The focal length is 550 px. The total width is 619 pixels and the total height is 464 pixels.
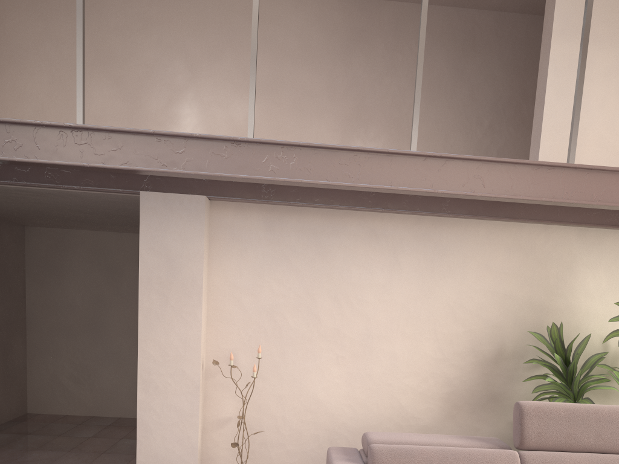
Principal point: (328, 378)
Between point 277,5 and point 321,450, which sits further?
point 277,5

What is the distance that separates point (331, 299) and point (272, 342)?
19.4 inches

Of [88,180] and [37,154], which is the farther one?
[88,180]

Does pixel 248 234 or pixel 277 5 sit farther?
pixel 277 5

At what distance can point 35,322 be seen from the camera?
5.95 meters

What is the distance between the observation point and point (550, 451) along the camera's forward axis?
2964mm

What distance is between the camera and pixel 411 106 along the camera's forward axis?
5.29 meters

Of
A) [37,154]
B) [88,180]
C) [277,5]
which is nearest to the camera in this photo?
[37,154]

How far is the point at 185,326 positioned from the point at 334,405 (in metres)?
1.13

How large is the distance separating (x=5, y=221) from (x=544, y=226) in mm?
4981

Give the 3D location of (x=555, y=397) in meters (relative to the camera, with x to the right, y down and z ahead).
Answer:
(1.47, 0.12, 3.53)

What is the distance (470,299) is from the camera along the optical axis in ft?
12.3

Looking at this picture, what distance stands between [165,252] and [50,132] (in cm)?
88

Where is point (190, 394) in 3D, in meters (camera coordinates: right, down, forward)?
(-0.90, 0.11, 3.56)

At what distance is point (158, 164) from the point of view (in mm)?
2855

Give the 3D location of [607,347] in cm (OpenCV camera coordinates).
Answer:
(197, -22, 386)

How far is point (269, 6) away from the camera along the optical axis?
5.10 meters

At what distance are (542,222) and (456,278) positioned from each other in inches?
26.5

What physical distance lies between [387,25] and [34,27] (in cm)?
326

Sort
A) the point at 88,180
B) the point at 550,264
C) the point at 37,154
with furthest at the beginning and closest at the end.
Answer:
the point at 550,264
the point at 88,180
the point at 37,154

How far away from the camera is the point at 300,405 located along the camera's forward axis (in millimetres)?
3795

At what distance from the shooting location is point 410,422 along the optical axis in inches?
152

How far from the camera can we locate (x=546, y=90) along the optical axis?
145 inches
